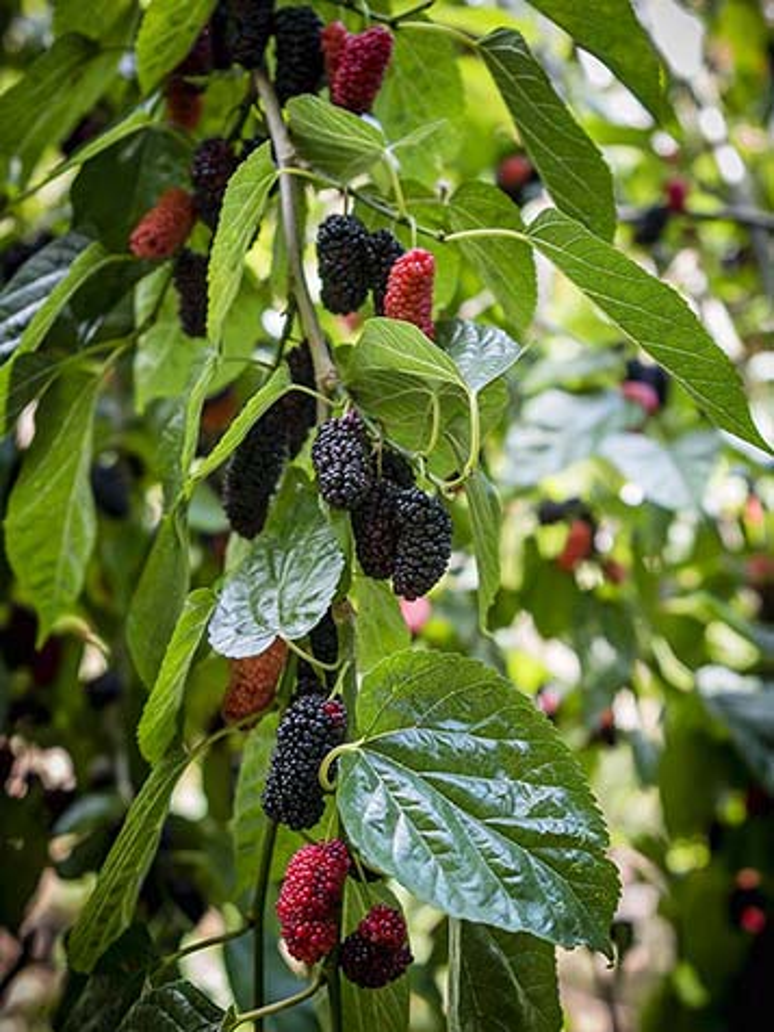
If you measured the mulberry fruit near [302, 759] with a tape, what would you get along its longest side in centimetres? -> 3 centimetres
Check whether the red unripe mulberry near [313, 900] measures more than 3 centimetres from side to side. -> nope
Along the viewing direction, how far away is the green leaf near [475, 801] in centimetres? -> 38 centimetres
